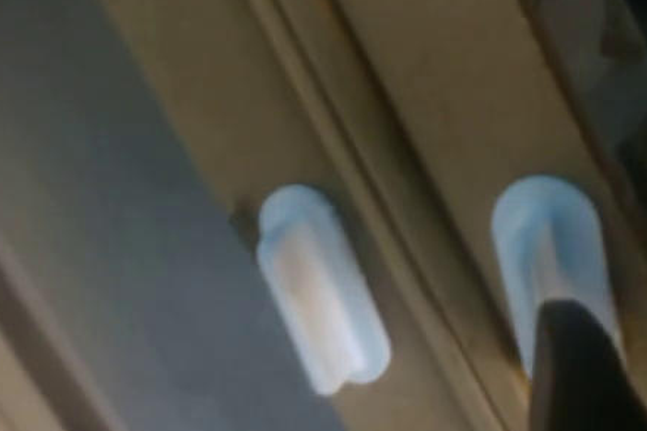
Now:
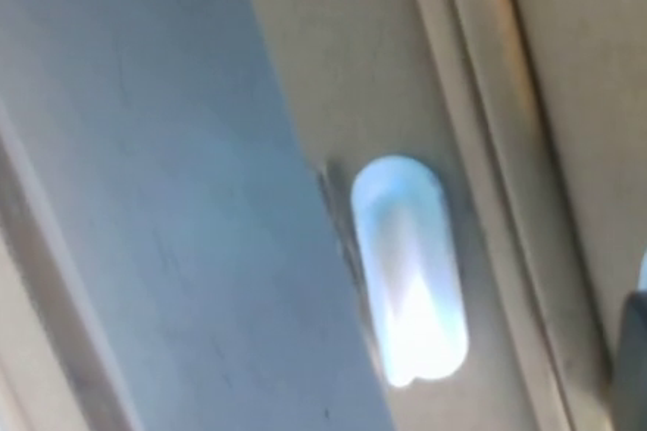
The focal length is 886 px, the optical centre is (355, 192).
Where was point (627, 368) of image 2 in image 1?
on the gripper
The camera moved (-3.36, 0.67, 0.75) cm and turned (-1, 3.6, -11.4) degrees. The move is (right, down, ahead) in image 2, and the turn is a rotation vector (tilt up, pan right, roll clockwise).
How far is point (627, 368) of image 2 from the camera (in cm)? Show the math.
In image 1: it moves with the camera, so can't triangulate
Estimated depth ≈ 11.4 cm
